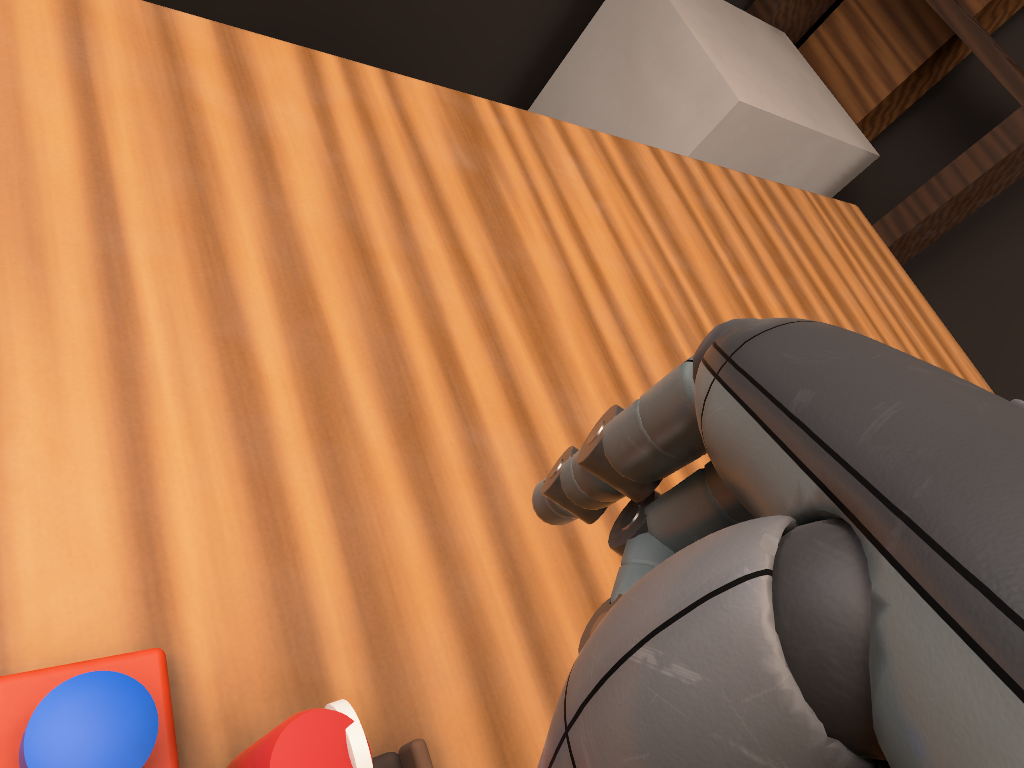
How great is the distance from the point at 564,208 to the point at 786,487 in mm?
570

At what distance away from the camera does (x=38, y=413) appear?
12.20 inches

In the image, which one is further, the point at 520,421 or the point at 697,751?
the point at 520,421

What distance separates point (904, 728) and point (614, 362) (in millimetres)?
492

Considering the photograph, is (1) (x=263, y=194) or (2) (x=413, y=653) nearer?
(2) (x=413, y=653)

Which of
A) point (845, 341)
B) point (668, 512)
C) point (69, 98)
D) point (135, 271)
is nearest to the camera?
point (845, 341)

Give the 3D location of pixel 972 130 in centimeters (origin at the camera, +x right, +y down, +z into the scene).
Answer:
(125.1, -68.8, 202.5)

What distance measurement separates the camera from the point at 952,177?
1.747 meters

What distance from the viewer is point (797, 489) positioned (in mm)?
95

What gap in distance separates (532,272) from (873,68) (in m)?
1.954

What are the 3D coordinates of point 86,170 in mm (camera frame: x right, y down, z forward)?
(-223, -112, 391)

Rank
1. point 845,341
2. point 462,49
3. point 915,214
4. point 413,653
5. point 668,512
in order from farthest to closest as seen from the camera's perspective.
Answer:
1. point 462,49
2. point 915,214
3. point 413,653
4. point 668,512
5. point 845,341

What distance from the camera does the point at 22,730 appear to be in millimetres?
239

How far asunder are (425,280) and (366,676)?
25.6cm

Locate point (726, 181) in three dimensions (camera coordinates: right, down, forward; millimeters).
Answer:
(255, -241, 888)

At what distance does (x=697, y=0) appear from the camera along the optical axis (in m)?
1.825

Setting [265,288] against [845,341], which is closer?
[845,341]

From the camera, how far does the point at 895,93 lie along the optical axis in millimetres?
2035

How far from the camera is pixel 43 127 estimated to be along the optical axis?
391 millimetres

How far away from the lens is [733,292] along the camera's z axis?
0.732 meters

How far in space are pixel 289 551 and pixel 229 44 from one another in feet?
1.215

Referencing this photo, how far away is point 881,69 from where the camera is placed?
2.041 m

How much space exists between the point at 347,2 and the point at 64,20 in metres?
1.424
